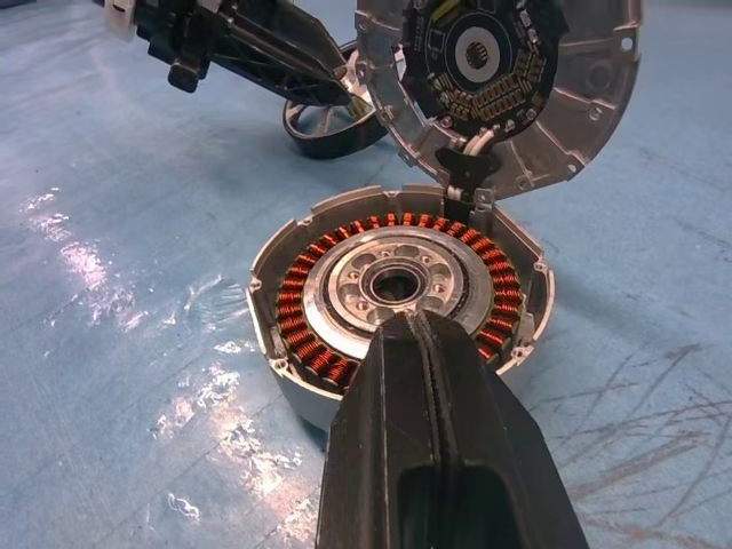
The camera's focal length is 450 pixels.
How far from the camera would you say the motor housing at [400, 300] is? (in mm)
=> 154 mm
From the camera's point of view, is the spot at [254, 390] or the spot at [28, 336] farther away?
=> the spot at [28, 336]
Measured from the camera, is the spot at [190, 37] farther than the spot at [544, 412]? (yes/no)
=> yes
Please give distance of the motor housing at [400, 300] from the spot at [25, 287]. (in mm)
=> 181 mm
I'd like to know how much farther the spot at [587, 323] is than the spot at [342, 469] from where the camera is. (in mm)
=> 103 mm
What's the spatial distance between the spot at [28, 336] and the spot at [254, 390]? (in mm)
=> 108 mm
